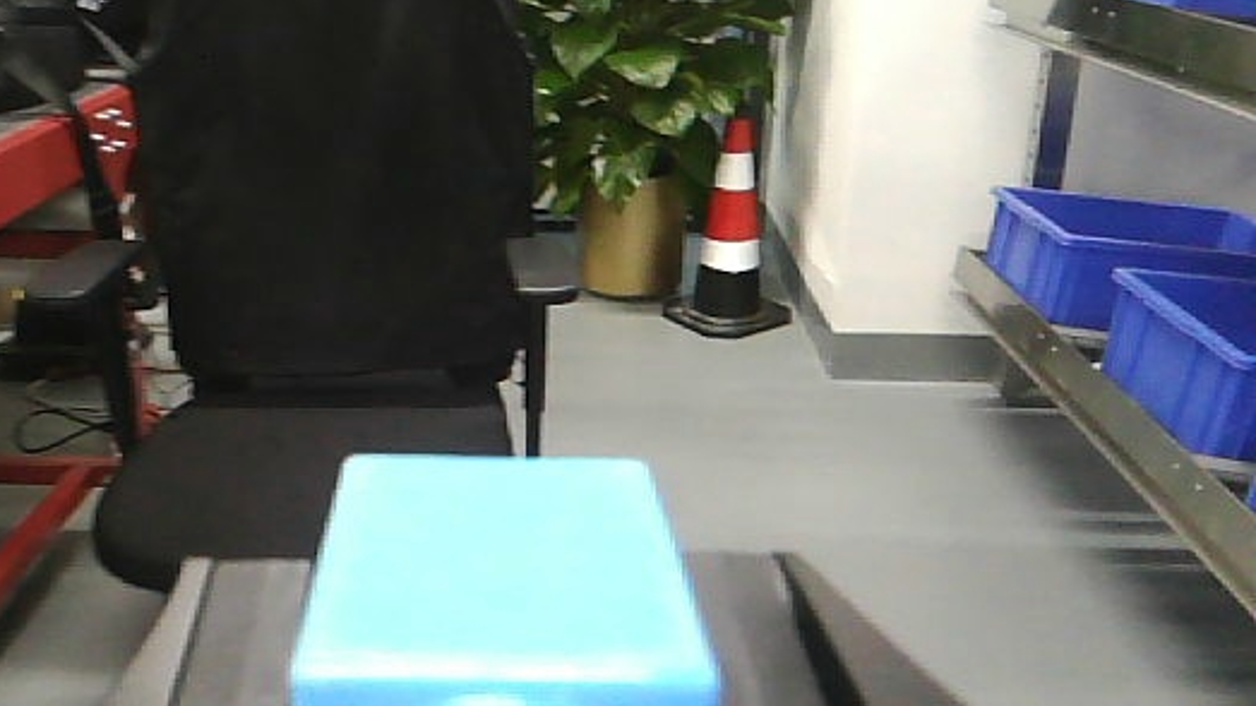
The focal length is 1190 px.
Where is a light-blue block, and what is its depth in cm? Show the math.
Position in the image: (505, 671)
Edge pixels: (291, 696), (716, 696)
Apparent size = 716 - 291 = 425 px
Real size ≈ 2.9 cm
Depth = focal length · real size / apparent size = 1190 · 2.9 / 425 = 8.1 cm
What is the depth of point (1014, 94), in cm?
232.1
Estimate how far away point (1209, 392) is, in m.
1.553
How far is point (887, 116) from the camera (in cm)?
238.0
